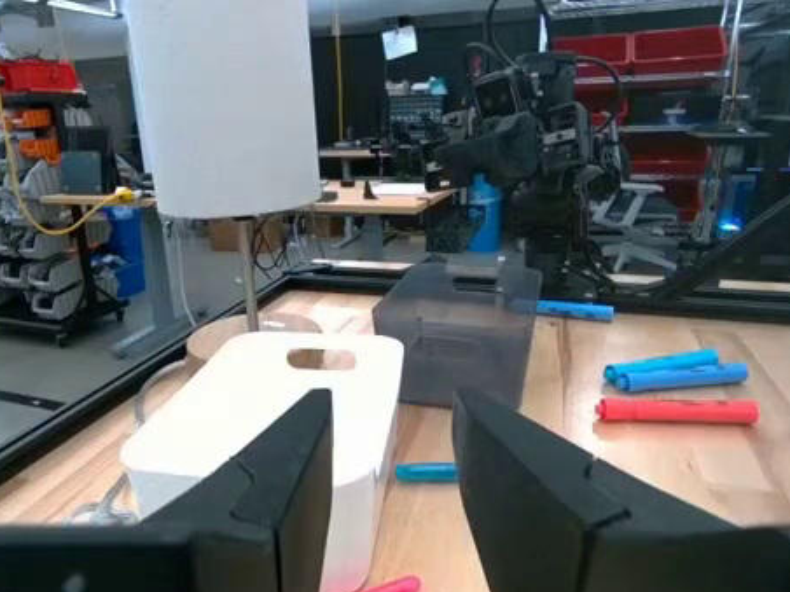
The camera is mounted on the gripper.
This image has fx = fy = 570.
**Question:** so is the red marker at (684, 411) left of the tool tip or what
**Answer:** no

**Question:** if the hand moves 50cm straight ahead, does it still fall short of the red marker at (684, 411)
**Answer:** no

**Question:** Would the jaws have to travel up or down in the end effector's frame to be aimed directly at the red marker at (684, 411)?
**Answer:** down

